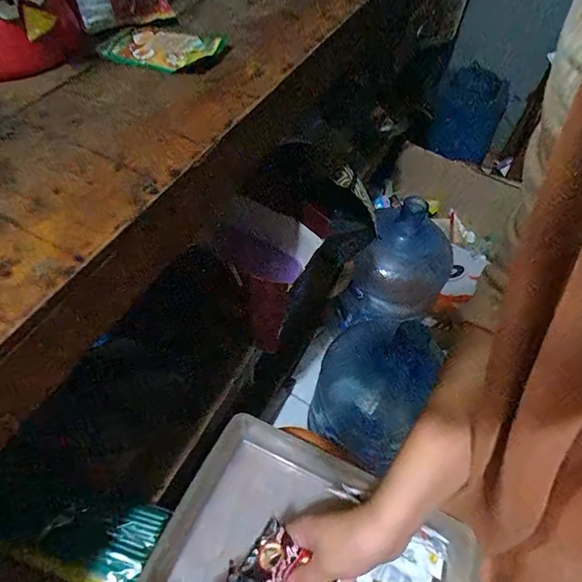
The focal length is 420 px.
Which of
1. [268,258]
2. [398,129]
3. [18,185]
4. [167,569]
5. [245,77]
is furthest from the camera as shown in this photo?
[398,129]

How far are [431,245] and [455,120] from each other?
2.204 ft

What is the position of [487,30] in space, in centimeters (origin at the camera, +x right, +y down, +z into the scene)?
(62.9, -83.4, 135.1)

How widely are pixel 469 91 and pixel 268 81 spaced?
1300 mm

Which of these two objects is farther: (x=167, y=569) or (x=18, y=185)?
(x=167, y=569)

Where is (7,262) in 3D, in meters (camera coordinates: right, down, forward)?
(-0.158, -0.016, 0.235)

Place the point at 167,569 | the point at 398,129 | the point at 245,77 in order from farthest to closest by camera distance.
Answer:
the point at 398,129 > the point at 167,569 > the point at 245,77

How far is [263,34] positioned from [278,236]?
0.924ft

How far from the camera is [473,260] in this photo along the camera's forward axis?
1.132 m

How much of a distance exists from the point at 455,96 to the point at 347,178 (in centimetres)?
90.4

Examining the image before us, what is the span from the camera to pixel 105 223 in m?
0.260

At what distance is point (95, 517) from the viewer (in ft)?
1.600

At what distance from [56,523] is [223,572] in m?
0.197

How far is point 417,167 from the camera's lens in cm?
138.5

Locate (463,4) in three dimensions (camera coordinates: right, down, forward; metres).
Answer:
(0.516, -0.858, 1.261)

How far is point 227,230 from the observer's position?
56.4 cm

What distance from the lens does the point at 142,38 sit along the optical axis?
1.253ft

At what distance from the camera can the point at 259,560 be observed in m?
0.353

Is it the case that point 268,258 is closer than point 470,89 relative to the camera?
Yes

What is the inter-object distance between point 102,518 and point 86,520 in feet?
0.053

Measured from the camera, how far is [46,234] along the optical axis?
0.823 ft

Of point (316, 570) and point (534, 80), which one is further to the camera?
point (534, 80)

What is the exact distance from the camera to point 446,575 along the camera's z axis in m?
0.428
